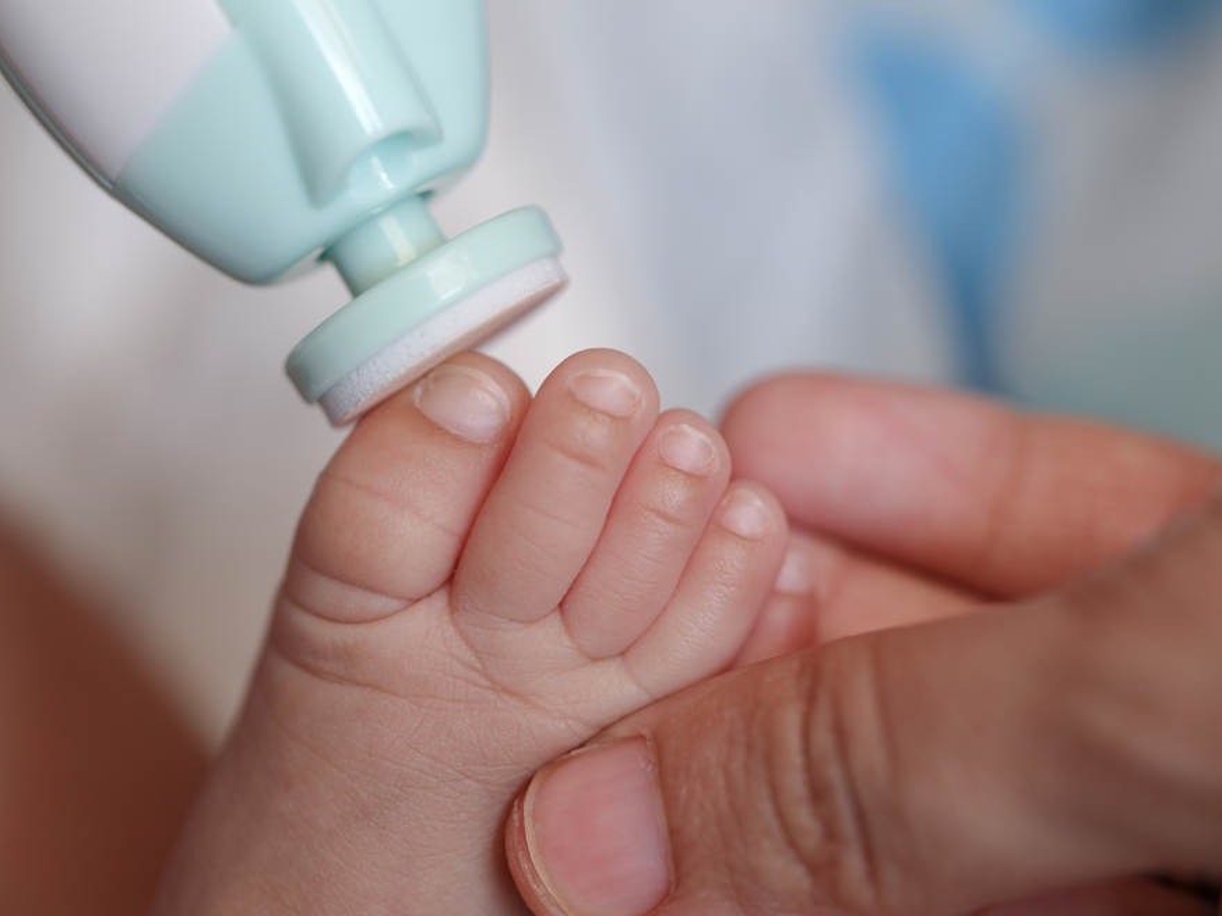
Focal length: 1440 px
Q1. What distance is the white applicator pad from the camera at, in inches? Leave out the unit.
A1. 3.9

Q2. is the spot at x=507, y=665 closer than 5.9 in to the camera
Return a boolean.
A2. True

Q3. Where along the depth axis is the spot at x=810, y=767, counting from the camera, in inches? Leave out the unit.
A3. 3.8

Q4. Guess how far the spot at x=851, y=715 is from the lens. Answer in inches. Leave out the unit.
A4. 3.7

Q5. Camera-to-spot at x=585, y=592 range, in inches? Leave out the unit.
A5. 4.4

